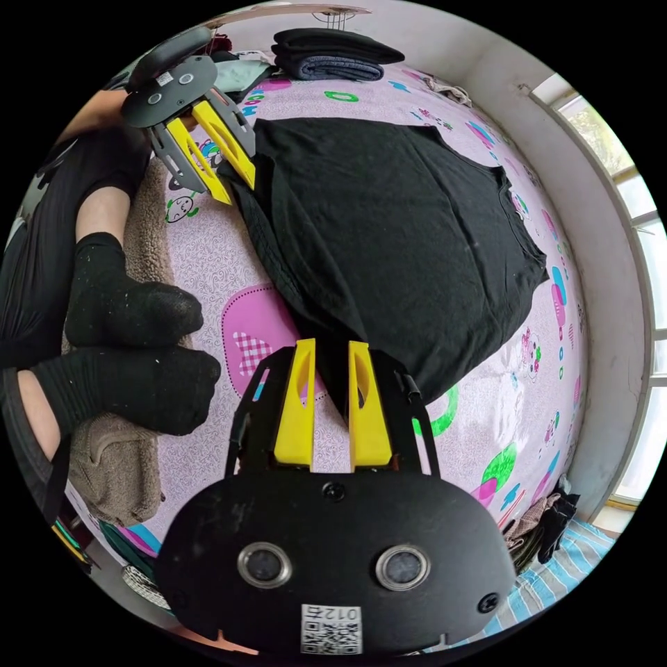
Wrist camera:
> Need depth of the spot at pixel (231, 402) from the camera. Report lengths in cm. Roughly is fine.
33
> I'd like the distance from the camera to the spot at pixel (406, 308). Report lengths in cm. Roughly is fine.
39
> At what distance from the camera does the spot at pixel (242, 244) appear? Report lengths in cm. Roughly is fine.
33
> What's the spatial distance between the spot at pixel (294, 290) and the spot at pixel (242, 244)? Report lengths in cm. Roughly is fine.
15
> How far would I have to move to get from the spot at pixel (406, 308) to the spot at pixel (314, 193) in a straight line? Report lengths in cm. Roughly is fine.
32
> Find the depth of the spot at pixel (455, 387). Report lengths in cm. Roughly is fine.
42
> How far away from the viewer does the spot at pixel (314, 193) sit? Report lengths in cm. Roughly is fine.
35
